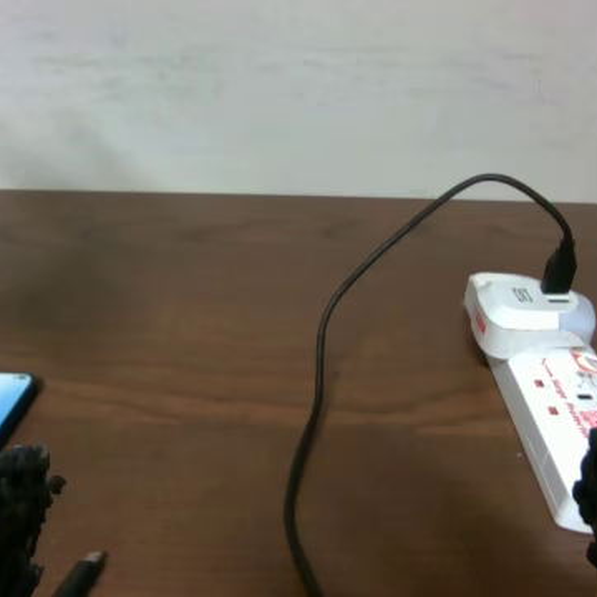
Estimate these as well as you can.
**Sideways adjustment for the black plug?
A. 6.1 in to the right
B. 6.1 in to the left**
A.

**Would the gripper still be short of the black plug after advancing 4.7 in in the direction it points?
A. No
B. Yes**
B.

